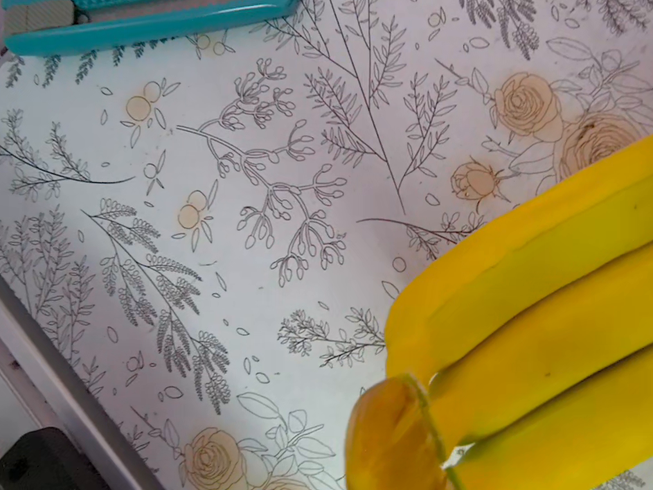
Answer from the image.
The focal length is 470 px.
From where the picture was taken, the spot at pixel column 304, row 310 is about 0.216 m away.
The camera sees the spot at pixel column 319, row 182 at a depth of 0.219 m.
Checking the spot at pixel column 212, row 352 against the spot at pixel column 465, row 202, the farther from the camera turns out to be the spot at pixel column 212, row 352.
